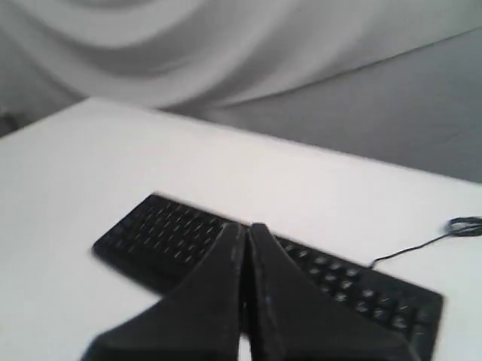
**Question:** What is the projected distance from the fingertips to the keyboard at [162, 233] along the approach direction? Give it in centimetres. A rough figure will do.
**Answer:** Approximately 38 centimetres

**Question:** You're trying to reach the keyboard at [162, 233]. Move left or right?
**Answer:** Left

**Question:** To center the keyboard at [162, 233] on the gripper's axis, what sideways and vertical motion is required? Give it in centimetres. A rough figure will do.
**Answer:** Left by 11 centimetres, down by 21 centimetres

